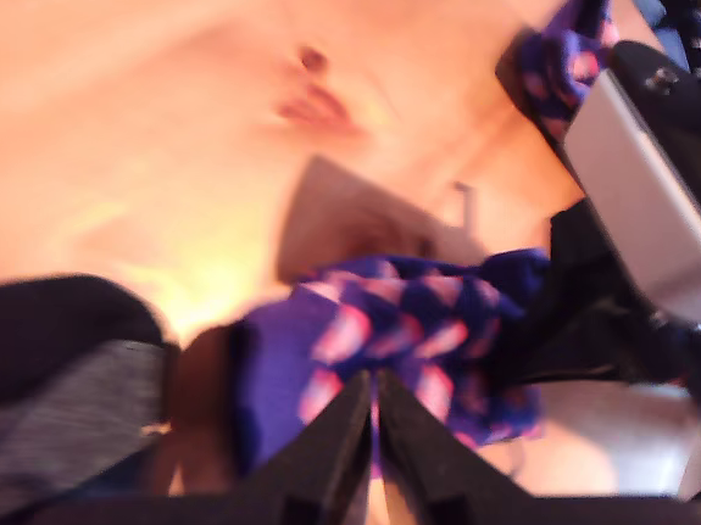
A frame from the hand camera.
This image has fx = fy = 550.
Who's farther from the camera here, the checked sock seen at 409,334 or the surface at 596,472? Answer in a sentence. Seen from the camera, of the checked sock seen at 409,334 and the surface at 596,472 the further one is the surface at 596,472.
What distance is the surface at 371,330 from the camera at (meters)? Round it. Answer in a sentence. From the viewpoint of this photo, the surface at 371,330 is 0.20 m away.
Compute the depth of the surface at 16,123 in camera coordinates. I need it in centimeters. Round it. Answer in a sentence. The surface at 16,123 lies at roughly 20 cm from the camera.
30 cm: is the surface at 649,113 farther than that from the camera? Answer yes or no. No.
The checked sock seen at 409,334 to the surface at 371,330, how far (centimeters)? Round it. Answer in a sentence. The Euclidean distance from the checked sock seen at 409,334 to the surface at 371,330 measures 2 cm.
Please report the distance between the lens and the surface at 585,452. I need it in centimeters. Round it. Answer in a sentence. The surface at 585,452 appears at a camera distance of 31 cm.
